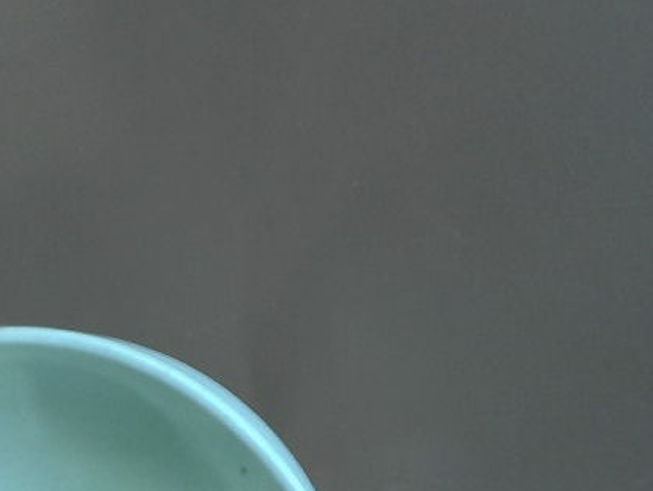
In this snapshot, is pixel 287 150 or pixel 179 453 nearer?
pixel 179 453

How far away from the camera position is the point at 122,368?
7.10 inches

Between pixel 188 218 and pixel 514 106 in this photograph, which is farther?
pixel 188 218

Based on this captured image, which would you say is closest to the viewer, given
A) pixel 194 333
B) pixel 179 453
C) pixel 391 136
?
pixel 179 453

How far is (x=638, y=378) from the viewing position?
197 millimetres

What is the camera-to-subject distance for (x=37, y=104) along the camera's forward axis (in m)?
0.242

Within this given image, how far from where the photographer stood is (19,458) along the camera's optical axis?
180 millimetres

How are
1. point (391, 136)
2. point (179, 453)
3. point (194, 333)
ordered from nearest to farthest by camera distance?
point (179, 453), point (391, 136), point (194, 333)

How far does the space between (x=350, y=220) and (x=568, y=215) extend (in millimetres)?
60

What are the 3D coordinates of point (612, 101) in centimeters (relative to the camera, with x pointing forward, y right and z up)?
(19.4, 7.5, 3.7)

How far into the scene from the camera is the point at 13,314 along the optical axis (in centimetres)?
25.0

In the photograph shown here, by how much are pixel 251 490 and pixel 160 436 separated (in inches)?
1.08

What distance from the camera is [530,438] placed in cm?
20.5

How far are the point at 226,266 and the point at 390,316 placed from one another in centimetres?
5.3

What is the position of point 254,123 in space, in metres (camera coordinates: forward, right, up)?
(0.221, -0.022, 0.037)

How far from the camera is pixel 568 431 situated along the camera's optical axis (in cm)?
20.2

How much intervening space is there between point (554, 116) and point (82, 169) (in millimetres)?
147

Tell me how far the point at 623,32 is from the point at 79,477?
0.181 metres

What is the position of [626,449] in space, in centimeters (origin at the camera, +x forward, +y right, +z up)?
(19.9, 8.0, -5.4)

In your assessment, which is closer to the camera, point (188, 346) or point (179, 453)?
point (179, 453)

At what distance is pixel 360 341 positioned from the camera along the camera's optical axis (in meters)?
0.216

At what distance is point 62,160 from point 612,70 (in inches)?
6.71

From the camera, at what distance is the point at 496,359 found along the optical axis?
20.6 centimetres
